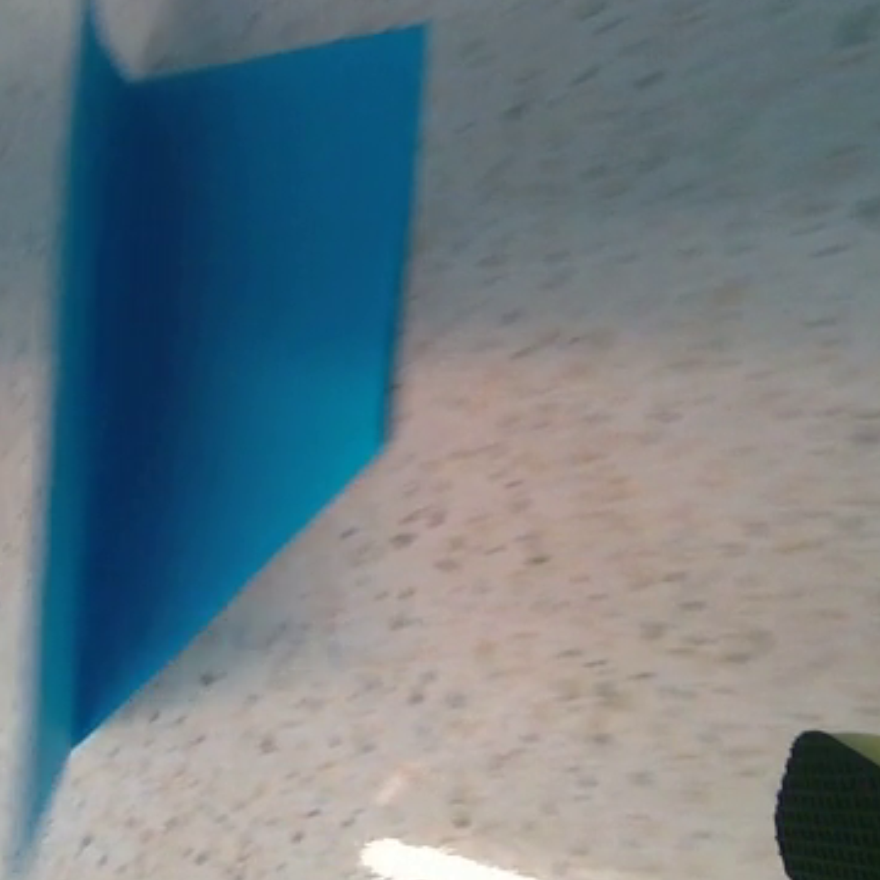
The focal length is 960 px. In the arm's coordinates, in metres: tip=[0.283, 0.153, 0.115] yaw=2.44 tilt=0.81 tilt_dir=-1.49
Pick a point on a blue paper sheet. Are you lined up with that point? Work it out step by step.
Blue paper sheet: pixel (238, 194)
Going straight down, the gripper lands at: (666, 644)
Offset right in the picture ≈ -0.105 m
Offset up in the picture ≈ 0.107 m
Picture right, in the arm's axes = (cos(yaw), sin(yaw)) = (cos(2.44), sin(2.44)) = (-0.764, 0.645)
Picture up, in the arm's axes = (-sin(yaw), cos(yaw)) = (-0.645, -0.764)
Move = offset right · picture right + offset up · picture up = -0.105 · (-0.764, 0.645) + 0.107 · (-0.645, -0.764) = (0.011, -0.149) m
Target = tip + move = (0.283, 0.153) + (0.011, -0.149) = (0.294, 0.004) m
Distance to move = √(0.011² + (-0.149)²) = 0.149 m
Lined up (within 0.02 m)? 0.149 ≥ 0.02, so no
